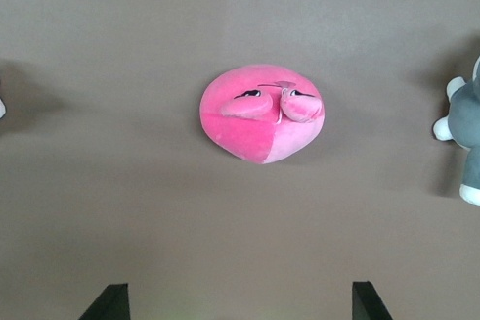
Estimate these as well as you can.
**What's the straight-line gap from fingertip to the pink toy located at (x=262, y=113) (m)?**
0.335 m

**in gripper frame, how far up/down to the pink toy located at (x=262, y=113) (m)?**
up: 0.070 m

